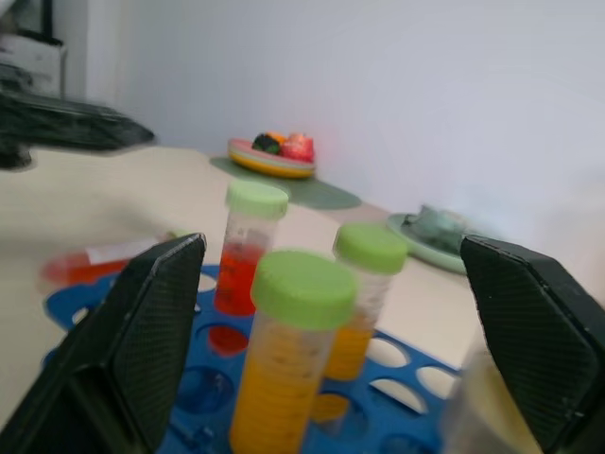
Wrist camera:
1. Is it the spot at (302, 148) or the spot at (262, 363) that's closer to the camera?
The spot at (262, 363).
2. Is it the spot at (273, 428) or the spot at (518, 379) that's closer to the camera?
The spot at (518, 379).
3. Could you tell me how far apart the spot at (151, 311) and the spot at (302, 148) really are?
0.767 metres.
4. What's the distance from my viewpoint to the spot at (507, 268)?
0.078 metres.
